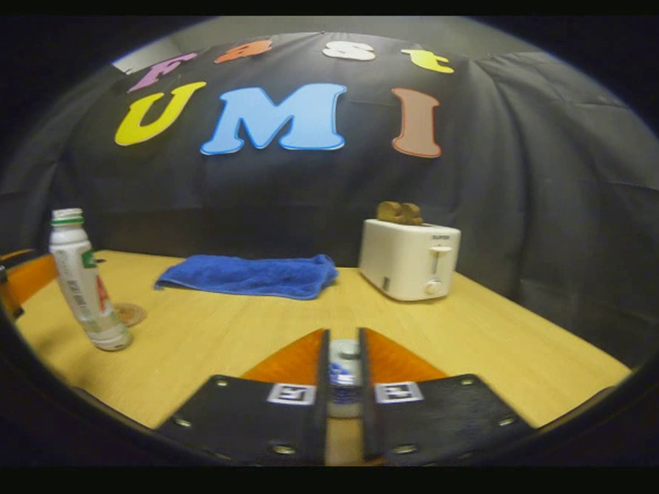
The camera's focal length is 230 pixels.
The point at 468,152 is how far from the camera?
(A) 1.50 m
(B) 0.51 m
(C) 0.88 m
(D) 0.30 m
(B) 0.51 m
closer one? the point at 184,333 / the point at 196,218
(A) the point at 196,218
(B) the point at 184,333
(B) the point at 184,333
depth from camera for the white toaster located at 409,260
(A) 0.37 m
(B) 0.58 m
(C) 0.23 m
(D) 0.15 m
(A) 0.37 m
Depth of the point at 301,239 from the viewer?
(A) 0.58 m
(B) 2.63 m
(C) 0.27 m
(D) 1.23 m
(A) 0.58 m
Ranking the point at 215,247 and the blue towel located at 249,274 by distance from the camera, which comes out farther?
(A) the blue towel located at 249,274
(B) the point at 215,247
(B) the point at 215,247
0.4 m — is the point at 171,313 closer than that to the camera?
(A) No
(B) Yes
(B) Yes
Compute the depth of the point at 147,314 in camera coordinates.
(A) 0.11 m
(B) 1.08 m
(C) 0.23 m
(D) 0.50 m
(C) 0.23 m
